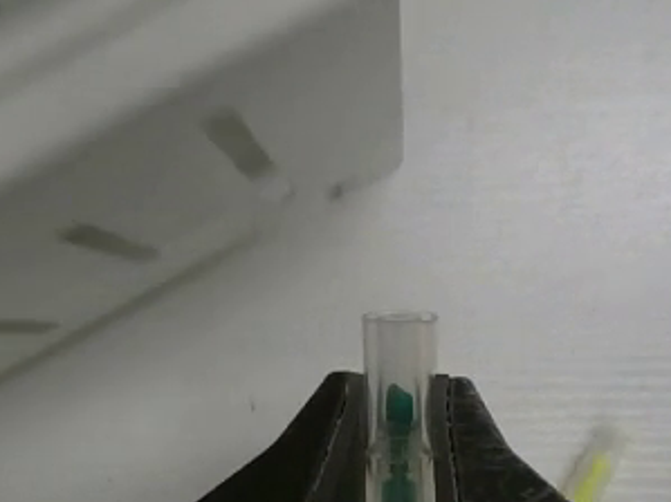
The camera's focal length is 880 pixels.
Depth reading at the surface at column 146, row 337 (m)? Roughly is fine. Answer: 0.24
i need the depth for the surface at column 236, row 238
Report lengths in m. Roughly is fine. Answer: 0.22
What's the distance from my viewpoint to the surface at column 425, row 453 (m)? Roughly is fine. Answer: 0.14
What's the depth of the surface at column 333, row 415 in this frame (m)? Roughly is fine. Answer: 0.12
